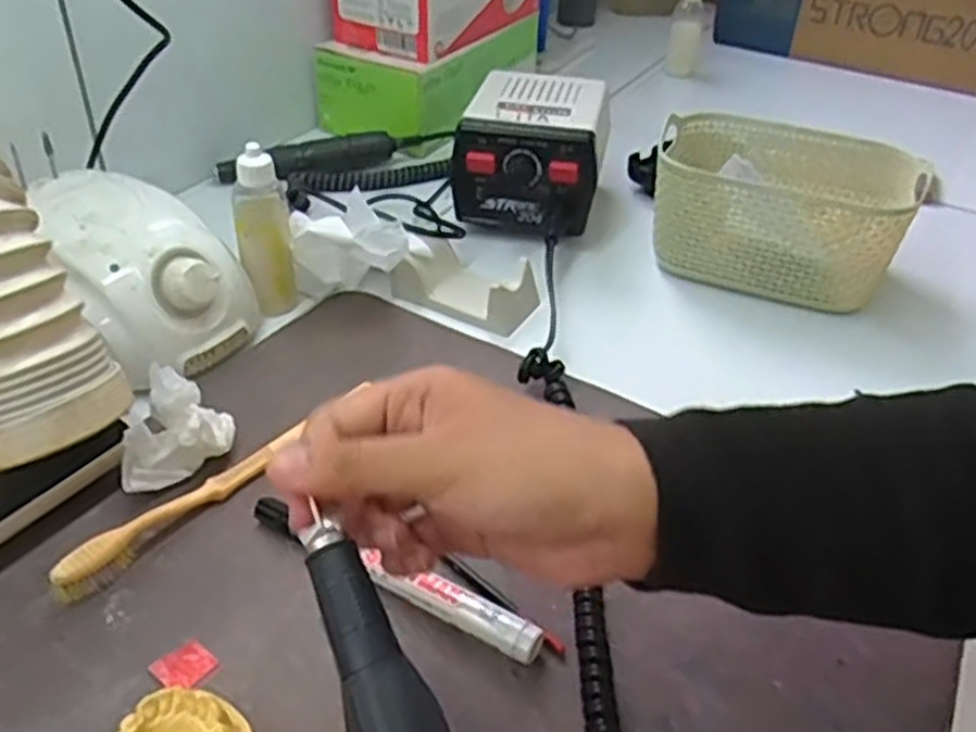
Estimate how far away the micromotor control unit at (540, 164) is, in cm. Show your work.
Edge pixels: (531, 73), (531, 234)
Physical size ≈ 12.3 cm
Size in the image = 234 - 73 = 161 px
Focal length ≈ 850 px
Depth = focal length × physical size / size in the image = 850 × 12.3 / 161 = 64.9 cm
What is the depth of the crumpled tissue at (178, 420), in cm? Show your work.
Edge pixels: (155, 362), (155, 491)
Physical size ≈ 6.3 cm
Size in the image = 491 - 362 = 129 px
Depth = focal length × physical size / size in the image = 850 × 6.3 / 129 = 41.5 cm
